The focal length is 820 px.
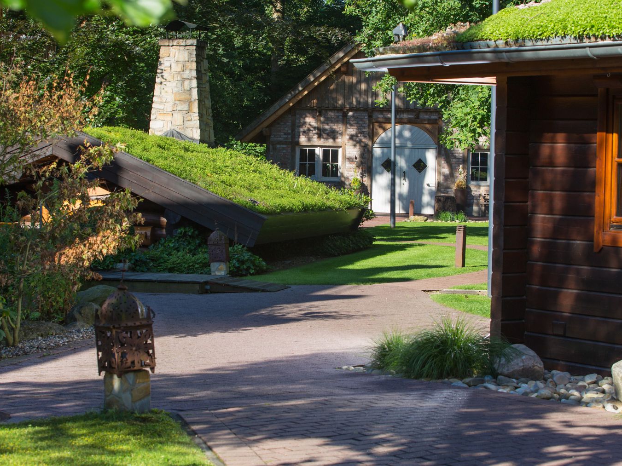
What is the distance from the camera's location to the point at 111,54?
26.2m

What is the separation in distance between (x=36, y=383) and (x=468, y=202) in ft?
86.5

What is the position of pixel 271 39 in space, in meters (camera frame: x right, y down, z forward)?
(-1.53, -7.53, 31.77)

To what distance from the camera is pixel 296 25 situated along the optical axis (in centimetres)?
3167

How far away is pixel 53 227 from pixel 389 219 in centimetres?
2236

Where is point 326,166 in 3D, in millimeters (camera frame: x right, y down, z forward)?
(637, -2728, 33366)

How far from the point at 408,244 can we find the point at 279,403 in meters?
15.8

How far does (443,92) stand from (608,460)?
1711 centimetres

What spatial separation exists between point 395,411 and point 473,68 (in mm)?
3394

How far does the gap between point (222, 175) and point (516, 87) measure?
11249 mm

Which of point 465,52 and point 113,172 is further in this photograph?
point 113,172

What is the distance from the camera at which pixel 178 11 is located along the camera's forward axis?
2911cm

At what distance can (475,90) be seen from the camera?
18.8 metres

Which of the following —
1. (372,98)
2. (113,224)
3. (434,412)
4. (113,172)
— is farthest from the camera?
(372,98)

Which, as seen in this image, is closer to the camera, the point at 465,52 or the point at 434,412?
the point at 434,412

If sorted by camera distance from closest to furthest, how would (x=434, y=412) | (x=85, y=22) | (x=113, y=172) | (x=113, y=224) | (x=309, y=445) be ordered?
(x=309, y=445), (x=434, y=412), (x=113, y=224), (x=113, y=172), (x=85, y=22)

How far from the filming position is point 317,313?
36.8 ft

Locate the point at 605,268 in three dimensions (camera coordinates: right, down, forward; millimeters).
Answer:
(2608, 318, 7285)

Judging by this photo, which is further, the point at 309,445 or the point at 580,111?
the point at 580,111

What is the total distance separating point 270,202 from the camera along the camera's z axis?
1666 centimetres

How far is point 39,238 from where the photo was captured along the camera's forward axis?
9480 mm

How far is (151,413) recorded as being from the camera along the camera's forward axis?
17.7 feet

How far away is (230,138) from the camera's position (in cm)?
2656
